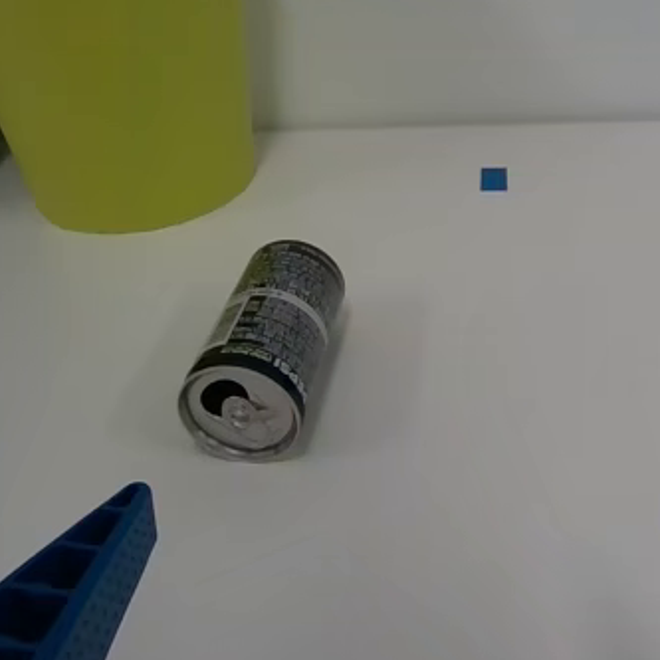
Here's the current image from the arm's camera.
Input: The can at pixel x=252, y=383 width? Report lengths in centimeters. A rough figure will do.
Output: My estimate is 5 cm.
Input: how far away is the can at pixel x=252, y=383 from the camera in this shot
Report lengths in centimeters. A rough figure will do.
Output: It's roughly 32 cm from the lens.
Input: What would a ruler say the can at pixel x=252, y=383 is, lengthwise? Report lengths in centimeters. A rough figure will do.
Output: It comes to about 11 cm.
